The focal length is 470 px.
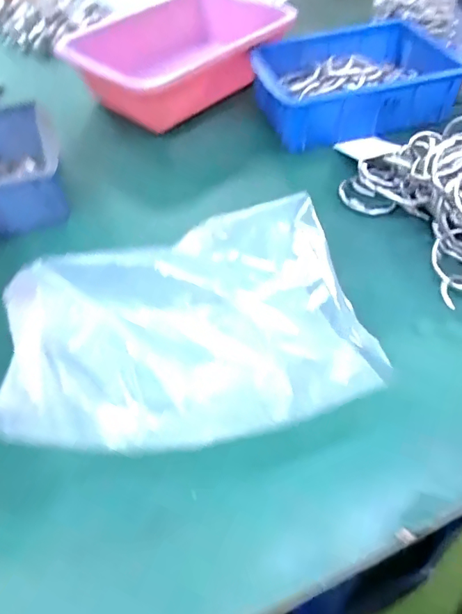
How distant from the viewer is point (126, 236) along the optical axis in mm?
556

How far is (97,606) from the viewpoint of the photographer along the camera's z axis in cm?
28.8

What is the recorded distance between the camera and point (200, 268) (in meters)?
0.334

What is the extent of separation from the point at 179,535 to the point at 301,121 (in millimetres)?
460

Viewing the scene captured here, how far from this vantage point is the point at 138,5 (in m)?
0.996

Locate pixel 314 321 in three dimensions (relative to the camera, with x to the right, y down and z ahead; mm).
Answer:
(55, 9, 312)

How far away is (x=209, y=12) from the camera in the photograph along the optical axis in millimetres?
709

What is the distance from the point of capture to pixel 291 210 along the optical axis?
339 mm

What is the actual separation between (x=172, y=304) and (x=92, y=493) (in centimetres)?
14.3

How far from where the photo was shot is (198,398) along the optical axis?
1.005 ft

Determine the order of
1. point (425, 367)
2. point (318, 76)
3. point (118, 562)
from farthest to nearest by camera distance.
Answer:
point (318, 76), point (425, 367), point (118, 562)

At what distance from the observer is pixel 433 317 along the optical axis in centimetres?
41.8

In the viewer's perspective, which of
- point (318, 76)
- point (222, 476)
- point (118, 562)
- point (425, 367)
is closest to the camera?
point (118, 562)

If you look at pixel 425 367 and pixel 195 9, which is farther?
pixel 195 9

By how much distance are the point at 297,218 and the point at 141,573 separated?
0.840ft

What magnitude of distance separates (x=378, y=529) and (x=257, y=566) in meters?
0.082

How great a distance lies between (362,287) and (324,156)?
0.707ft

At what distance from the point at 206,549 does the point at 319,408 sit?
0.117m

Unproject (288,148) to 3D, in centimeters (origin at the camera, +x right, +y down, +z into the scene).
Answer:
(7.3, -20.2, 59.3)

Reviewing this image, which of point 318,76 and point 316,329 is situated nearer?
point 316,329

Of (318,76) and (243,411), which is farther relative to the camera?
(318,76)

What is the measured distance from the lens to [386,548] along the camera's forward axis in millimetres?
305

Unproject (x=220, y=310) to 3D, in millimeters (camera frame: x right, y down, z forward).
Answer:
(-7, 3, 315)
